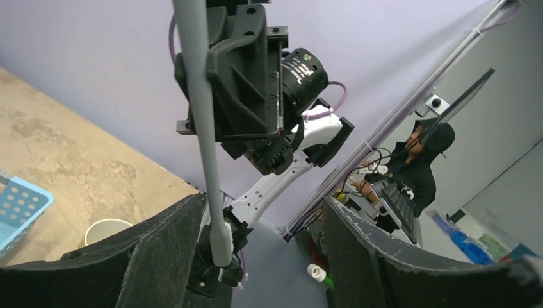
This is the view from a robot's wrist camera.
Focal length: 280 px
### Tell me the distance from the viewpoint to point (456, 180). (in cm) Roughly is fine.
267 centimeters

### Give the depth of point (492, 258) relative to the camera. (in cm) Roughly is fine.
230 centimeters

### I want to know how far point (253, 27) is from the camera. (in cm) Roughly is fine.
19 centimeters

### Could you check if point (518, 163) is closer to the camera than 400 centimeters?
yes

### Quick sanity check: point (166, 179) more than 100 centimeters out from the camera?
no

